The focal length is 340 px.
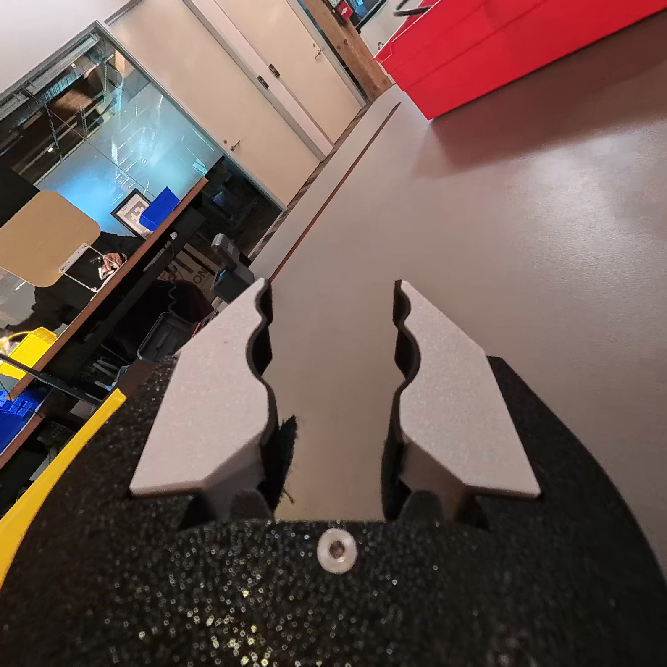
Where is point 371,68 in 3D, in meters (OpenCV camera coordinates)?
(0.365, -2.564, 3.130)

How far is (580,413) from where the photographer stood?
0.428 ft

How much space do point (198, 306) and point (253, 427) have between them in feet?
7.090

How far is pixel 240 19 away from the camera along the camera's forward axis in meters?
3.706

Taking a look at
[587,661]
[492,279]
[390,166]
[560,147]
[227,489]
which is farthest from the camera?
[390,166]

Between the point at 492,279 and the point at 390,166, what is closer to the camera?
the point at 492,279

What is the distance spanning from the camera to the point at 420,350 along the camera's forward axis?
0.094 m

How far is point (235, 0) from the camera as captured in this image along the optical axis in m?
3.659

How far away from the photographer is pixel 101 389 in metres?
1.777

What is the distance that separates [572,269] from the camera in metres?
0.167

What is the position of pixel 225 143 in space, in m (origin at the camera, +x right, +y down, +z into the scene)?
(-1.241, -2.193, 3.778)

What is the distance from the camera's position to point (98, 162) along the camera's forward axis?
318.1 centimetres

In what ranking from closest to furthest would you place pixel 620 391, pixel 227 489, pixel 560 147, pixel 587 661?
1. pixel 587 661
2. pixel 227 489
3. pixel 620 391
4. pixel 560 147

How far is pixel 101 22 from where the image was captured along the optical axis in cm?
298.5

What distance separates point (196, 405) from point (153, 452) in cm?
1.3

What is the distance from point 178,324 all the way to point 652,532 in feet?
1.461

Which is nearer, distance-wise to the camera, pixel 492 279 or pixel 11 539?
pixel 492 279

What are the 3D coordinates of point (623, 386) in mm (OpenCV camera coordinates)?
(107, 19, 126)

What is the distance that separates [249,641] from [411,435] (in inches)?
1.67

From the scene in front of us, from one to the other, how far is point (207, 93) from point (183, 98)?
282 mm

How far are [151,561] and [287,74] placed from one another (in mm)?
5253

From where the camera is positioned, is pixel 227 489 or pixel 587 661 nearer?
pixel 587 661

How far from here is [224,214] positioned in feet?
12.816
